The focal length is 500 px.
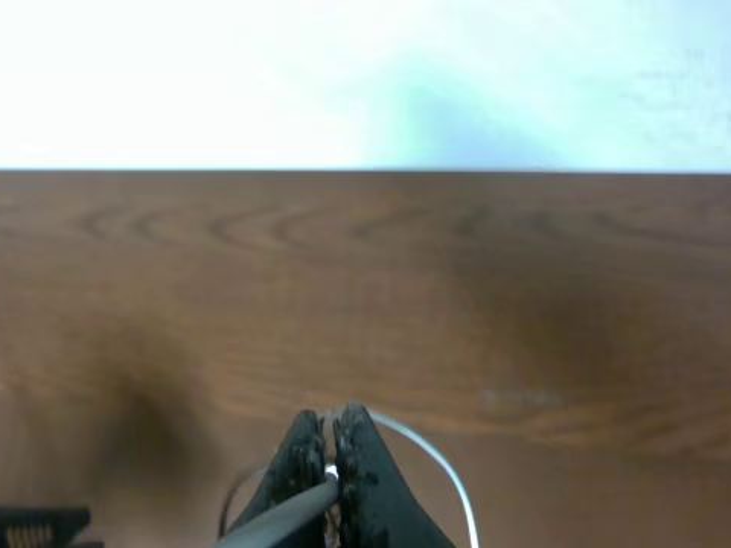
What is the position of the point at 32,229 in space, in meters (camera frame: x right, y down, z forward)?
(-0.488, -0.066, 0.679)

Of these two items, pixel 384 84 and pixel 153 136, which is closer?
pixel 384 84

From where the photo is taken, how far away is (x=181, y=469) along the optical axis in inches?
20.13

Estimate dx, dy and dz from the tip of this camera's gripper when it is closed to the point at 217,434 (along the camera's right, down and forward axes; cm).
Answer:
(-15.4, 14.2, 43.4)

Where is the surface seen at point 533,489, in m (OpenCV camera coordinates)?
(0.162, 0.209, 0.494)

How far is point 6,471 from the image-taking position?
1.690ft

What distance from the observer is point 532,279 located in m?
0.60

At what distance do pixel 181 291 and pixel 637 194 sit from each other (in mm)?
593

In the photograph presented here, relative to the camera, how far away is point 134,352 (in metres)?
0.58

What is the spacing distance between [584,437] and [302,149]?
18.76 inches

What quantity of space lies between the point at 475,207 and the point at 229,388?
0.38 meters

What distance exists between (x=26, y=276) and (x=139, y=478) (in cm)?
33.9

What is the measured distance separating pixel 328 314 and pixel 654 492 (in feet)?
1.21

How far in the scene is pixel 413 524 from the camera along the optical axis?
56 millimetres

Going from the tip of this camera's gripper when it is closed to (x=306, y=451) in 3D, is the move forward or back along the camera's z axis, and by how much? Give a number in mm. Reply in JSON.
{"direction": "back", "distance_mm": 22}

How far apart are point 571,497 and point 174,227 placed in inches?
22.36

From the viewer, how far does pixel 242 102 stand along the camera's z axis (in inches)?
23.74

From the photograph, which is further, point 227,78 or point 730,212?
point 730,212

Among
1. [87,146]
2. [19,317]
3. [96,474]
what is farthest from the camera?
[87,146]

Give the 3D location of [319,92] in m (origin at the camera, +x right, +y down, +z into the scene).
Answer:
(-0.056, -0.217, 0.584)

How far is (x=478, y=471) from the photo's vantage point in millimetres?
503

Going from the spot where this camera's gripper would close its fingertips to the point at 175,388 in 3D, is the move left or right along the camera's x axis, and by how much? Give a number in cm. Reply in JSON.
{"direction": "left", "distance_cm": 21.1}

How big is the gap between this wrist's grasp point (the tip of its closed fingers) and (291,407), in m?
0.47

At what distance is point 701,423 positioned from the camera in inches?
20.44

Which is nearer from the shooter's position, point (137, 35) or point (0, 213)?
point (137, 35)

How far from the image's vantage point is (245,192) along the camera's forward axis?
2.262 feet

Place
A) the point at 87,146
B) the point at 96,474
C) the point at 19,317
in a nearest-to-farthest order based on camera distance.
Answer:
1. the point at 96,474
2. the point at 19,317
3. the point at 87,146
